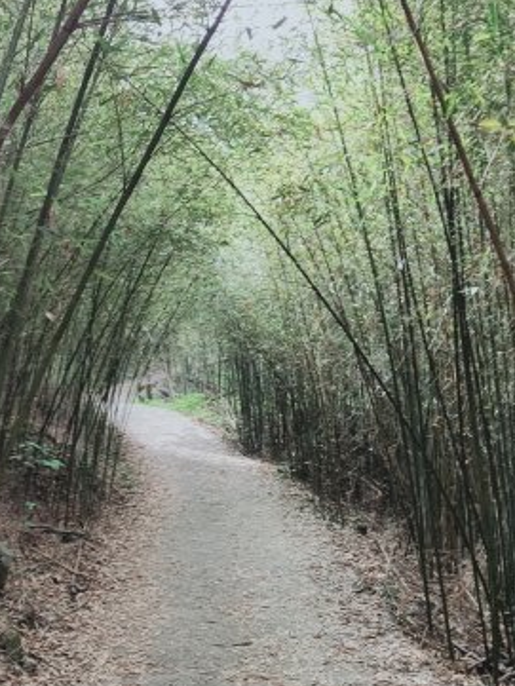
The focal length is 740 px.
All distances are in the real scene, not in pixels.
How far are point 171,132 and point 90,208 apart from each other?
67cm

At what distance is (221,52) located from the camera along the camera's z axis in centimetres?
415

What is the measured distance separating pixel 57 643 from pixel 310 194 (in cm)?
302

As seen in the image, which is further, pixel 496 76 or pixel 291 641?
pixel 291 641

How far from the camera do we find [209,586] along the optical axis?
15.4 feet

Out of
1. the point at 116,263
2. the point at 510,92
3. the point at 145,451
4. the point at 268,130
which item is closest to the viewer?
the point at 510,92

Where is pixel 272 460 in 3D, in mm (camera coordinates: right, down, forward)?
(234, 1819, 11367)

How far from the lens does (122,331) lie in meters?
6.20

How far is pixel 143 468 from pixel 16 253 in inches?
240

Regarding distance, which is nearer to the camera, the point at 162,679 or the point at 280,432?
the point at 162,679

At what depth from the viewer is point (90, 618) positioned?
4.11 metres

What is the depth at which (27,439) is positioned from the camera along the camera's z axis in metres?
5.39

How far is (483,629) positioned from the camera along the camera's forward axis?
10.3 feet

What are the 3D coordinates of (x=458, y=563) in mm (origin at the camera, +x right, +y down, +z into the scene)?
(1119, 1226, 4083)

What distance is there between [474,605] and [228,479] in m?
4.85

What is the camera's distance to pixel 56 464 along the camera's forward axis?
495 centimetres

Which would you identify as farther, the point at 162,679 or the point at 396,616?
the point at 396,616

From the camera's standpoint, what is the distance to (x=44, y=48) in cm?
257

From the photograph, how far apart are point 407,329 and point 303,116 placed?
1.47 metres

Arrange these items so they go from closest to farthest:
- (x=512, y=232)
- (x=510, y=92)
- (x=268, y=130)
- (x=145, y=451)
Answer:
1. (x=510, y=92)
2. (x=512, y=232)
3. (x=268, y=130)
4. (x=145, y=451)

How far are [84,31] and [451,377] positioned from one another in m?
2.28

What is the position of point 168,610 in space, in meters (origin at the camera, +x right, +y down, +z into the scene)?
(-0.52, 1.55, 4.22)

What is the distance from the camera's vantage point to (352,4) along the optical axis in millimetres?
3712
